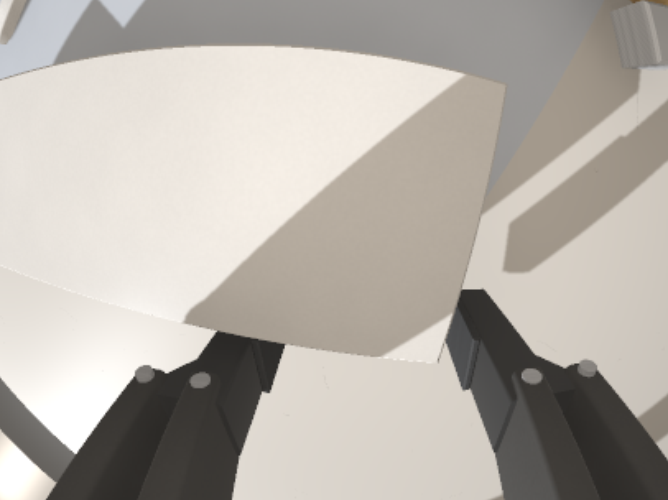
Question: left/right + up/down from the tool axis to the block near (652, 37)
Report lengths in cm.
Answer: 9.4 cm to the right, 10.0 cm up

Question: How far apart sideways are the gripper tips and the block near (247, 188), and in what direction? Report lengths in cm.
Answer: 2.0 cm to the left

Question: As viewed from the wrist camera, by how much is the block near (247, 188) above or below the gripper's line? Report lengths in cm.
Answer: 4.9 cm up

